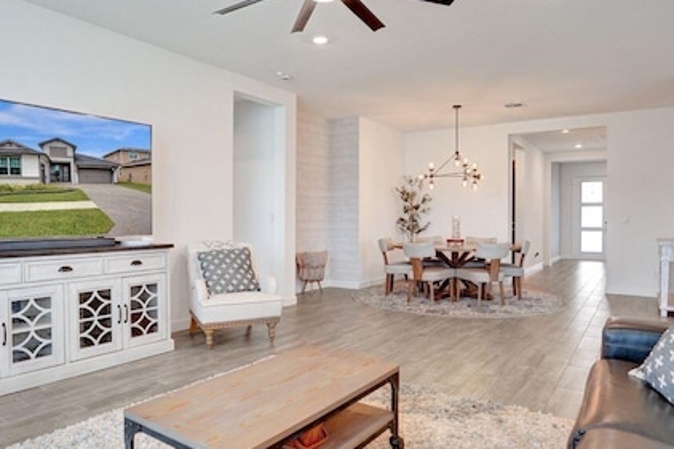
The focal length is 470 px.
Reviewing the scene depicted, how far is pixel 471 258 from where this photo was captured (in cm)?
687

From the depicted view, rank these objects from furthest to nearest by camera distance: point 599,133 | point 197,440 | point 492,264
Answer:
point 599,133 > point 492,264 > point 197,440

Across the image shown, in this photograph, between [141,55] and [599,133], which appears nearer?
[141,55]

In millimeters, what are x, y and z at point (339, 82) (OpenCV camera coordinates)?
(26, -1748, 5756)

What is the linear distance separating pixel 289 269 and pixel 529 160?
242 inches

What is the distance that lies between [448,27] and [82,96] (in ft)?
10.6

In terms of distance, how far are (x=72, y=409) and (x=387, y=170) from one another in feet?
22.0

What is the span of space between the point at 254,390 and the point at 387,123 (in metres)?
6.98

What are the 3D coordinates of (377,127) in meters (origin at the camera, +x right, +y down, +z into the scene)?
(0.72, -1.72, 8.31)

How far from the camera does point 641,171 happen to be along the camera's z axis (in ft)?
23.8

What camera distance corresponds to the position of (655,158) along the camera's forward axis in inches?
282

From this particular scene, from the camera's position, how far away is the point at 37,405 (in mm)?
2910

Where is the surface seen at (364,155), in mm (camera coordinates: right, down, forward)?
(469, -1167, 7967)

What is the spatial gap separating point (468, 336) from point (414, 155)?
5148 millimetres

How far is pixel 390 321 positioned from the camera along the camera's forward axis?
5.29 m

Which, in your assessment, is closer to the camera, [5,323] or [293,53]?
[5,323]

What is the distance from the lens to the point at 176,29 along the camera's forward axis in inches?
162

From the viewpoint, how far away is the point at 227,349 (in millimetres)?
4165

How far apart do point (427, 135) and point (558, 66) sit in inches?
155

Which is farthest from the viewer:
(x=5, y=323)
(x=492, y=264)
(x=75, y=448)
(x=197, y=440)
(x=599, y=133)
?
(x=599, y=133)

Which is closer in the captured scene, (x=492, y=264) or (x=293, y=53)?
(x=293, y=53)

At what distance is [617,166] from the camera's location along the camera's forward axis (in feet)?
24.4

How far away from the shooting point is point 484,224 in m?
8.46
